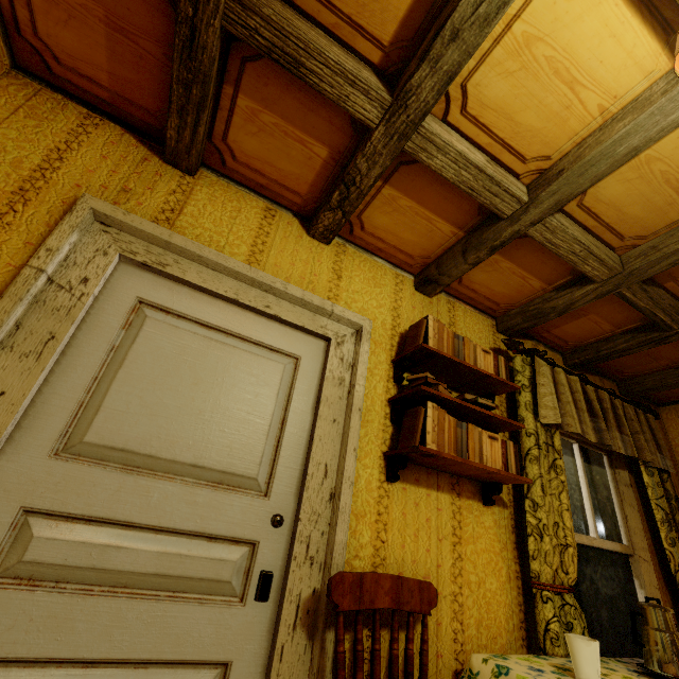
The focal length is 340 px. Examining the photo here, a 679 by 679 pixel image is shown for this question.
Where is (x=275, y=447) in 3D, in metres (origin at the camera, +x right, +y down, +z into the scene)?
(-0.30, 0.51, 1.60)

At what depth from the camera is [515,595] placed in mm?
1842

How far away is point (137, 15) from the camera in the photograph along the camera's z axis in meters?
1.39

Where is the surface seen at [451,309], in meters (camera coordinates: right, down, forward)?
(0.84, -0.23, 2.54)

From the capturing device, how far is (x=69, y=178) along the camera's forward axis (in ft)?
5.06

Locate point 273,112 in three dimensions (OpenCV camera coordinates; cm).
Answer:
(-32, -109, 164)

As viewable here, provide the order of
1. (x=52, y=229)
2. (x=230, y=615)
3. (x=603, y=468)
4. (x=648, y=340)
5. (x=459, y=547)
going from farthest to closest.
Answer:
(x=603, y=468) > (x=648, y=340) > (x=459, y=547) > (x=52, y=229) > (x=230, y=615)

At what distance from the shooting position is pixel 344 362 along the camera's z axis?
1885 mm

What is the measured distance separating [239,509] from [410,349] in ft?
3.80

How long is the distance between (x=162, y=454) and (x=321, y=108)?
1.68 meters

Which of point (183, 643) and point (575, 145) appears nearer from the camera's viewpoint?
point (183, 643)

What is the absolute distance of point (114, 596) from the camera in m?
1.14

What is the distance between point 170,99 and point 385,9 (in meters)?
0.98

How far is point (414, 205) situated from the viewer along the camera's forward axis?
1966 millimetres

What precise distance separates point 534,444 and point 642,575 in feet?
4.69

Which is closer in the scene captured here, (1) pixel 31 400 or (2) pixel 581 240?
(1) pixel 31 400

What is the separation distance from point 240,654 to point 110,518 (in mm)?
681

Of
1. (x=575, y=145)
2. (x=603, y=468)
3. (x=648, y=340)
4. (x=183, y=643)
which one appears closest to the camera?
(x=183, y=643)

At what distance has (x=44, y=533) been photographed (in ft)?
3.66

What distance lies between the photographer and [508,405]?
2.43 meters

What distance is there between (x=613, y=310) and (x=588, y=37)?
1877 mm

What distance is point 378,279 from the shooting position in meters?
2.28

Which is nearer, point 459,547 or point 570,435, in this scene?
point 459,547
